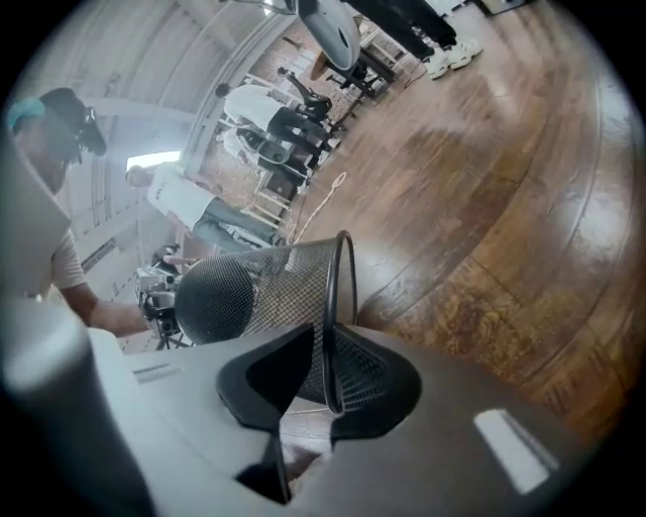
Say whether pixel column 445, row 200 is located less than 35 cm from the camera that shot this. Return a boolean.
True
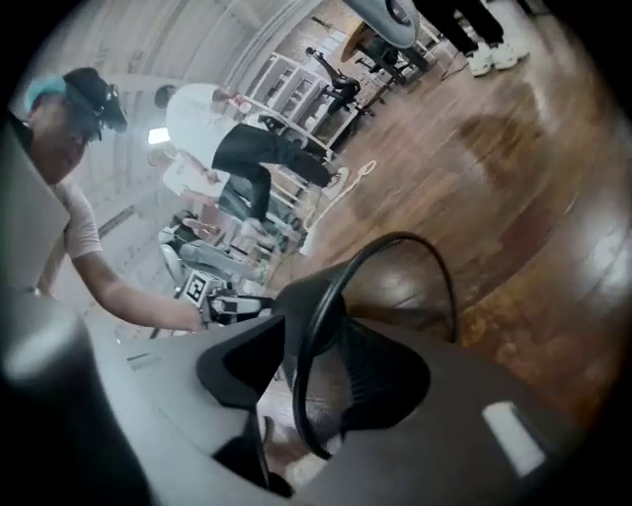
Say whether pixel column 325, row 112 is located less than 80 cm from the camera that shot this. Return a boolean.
False
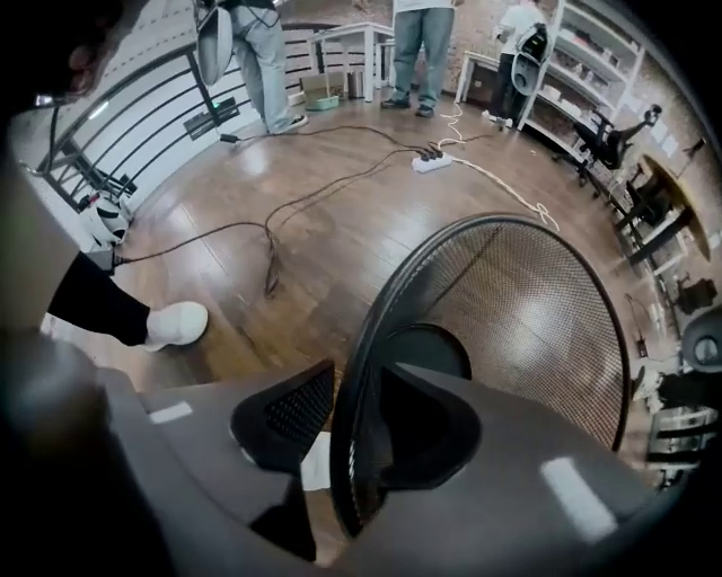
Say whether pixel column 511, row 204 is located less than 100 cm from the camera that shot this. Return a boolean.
True
